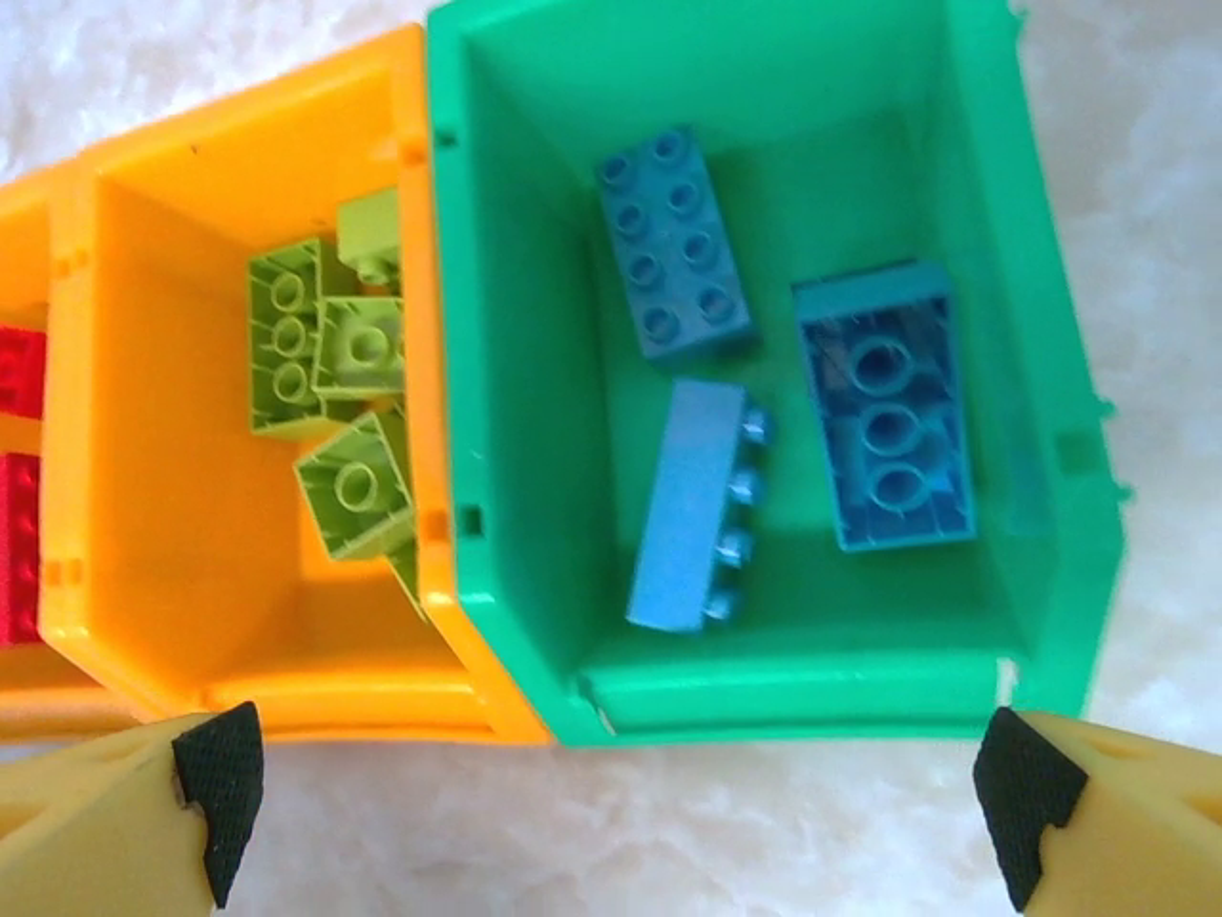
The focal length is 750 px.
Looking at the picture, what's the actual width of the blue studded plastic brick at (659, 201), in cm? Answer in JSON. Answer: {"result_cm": 3}
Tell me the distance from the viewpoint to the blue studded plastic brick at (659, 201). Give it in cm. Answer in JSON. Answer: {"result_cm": 21}
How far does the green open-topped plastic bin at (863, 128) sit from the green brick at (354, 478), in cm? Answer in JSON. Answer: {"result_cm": 18}
